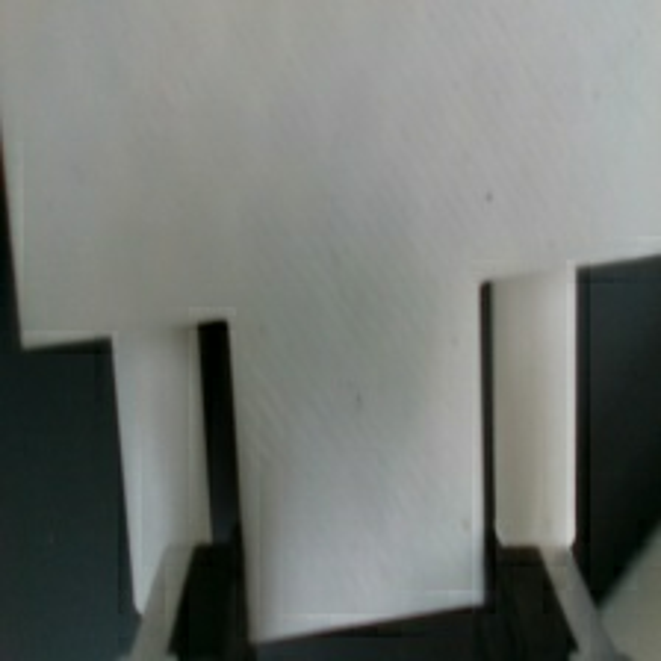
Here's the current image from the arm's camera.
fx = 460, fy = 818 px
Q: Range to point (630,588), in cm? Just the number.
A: 11.6
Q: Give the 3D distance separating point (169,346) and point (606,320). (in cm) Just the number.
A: 10.1
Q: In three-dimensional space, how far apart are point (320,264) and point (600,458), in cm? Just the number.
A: 7.2
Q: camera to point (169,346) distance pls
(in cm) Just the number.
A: 10.7
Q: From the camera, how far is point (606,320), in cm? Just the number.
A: 10.9
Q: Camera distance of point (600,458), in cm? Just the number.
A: 11.2
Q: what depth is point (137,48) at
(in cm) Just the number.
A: 9.5
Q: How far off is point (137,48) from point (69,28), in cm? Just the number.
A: 1.4
